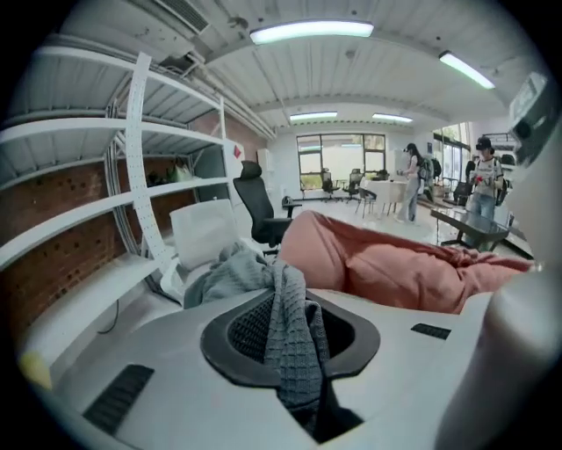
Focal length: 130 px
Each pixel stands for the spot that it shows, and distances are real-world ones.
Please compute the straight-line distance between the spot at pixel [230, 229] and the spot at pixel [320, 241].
about 0.85 m

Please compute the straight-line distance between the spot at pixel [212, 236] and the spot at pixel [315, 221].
about 0.87 m

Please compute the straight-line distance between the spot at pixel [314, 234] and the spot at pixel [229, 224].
about 0.84 m

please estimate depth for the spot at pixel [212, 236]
about 0.91 m

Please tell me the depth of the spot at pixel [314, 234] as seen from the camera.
about 0.25 m

